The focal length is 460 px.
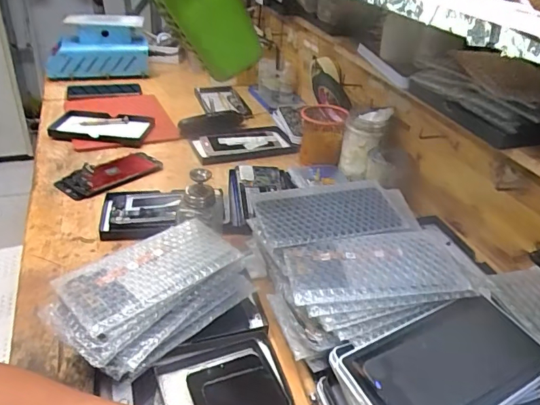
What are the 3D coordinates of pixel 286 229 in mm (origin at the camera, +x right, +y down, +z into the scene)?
(19, 30, 506)

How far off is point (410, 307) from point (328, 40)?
604 millimetres

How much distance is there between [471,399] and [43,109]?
900 millimetres

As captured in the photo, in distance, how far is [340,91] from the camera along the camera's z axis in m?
0.87

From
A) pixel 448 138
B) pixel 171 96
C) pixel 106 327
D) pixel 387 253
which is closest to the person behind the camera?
pixel 106 327

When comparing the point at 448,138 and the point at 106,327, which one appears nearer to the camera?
the point at 106,327

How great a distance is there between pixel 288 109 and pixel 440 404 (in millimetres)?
740

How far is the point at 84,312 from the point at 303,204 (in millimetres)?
259

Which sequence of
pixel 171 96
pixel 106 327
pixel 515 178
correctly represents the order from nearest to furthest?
pixel 106 327
pixel 515 178
pixel 171 96

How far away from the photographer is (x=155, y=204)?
26.05 inches

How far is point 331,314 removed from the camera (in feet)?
1.42

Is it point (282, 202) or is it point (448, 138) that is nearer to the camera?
point (282, 202)

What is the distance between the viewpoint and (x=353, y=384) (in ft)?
1.29

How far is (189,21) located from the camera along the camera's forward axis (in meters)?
0.42

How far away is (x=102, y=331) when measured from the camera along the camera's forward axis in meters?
0.40

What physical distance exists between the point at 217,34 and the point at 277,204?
0.20 meters

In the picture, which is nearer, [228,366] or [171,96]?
[228,366]

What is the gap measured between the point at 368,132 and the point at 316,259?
0.36 metres

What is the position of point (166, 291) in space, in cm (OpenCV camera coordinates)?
(-9.8, 8.5, 43.7)

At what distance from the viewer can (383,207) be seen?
0.55 m

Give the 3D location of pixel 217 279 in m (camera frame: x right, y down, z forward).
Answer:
(-0.056, 0.082, 0.490)

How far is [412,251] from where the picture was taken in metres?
0.49

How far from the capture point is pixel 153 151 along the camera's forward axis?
828 millimetres
